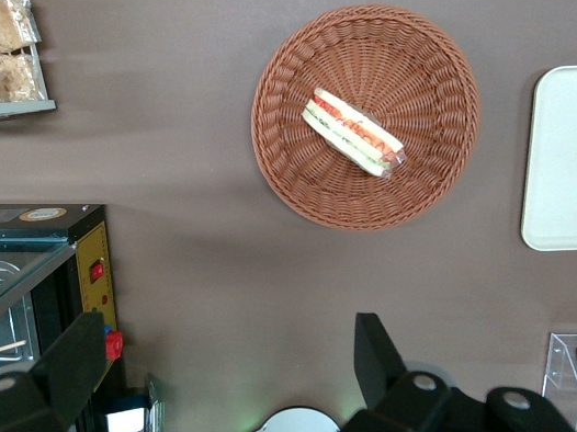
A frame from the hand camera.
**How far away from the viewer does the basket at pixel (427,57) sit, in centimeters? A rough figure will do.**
55 cm

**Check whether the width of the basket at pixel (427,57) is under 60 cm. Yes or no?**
yes

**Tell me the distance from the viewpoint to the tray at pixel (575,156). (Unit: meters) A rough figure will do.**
0.60 m

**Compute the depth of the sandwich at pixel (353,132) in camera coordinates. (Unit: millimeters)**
520 mm

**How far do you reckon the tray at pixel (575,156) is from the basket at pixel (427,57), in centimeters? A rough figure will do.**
27 cm

